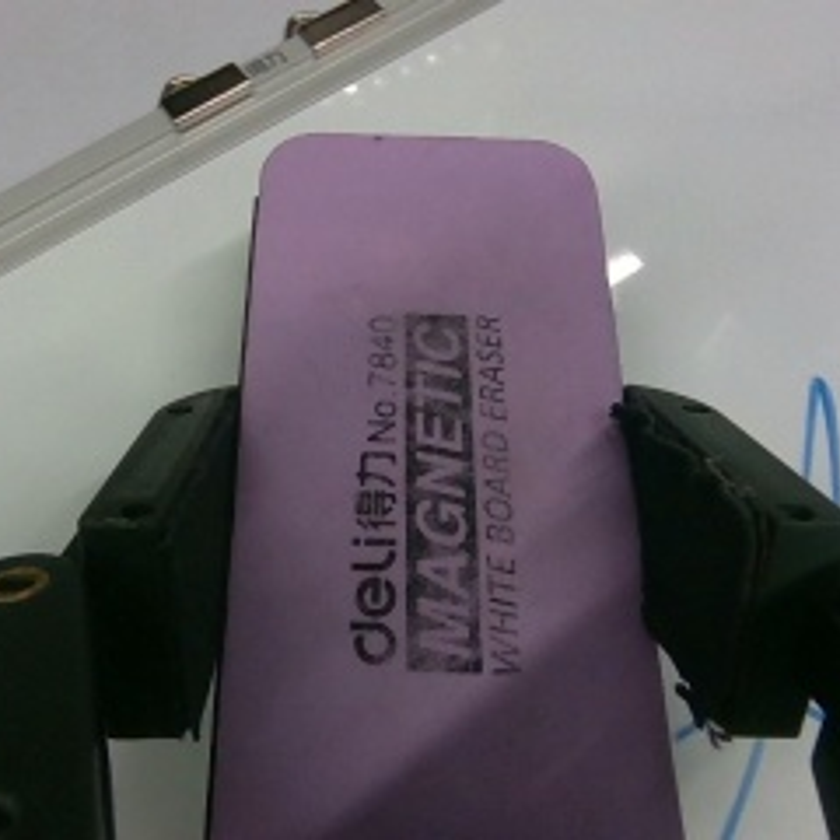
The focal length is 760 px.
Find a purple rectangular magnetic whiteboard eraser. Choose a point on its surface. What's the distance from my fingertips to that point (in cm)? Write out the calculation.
Where the fingertips would meet: at (421, 471), depth ≈ 11.4 cm
Purple rectangular magnetic whiteboard eraser: at (442, 708), depth ≈ 7.7 cm
Forward = object depth − fingertip depth = 7.7 − 11.4 = -3.7 cm
Right of the fingertips ≈ -0.1 cm
Down from the fingertips ≈ 2.2 cm
Total distance = √(forward² + right² + down²) = √((-3.7)² + (-0.1)² + 2.2²) = 4.3 cm
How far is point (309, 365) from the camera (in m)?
0.09
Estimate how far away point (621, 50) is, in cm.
15.9
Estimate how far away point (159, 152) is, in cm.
15.6
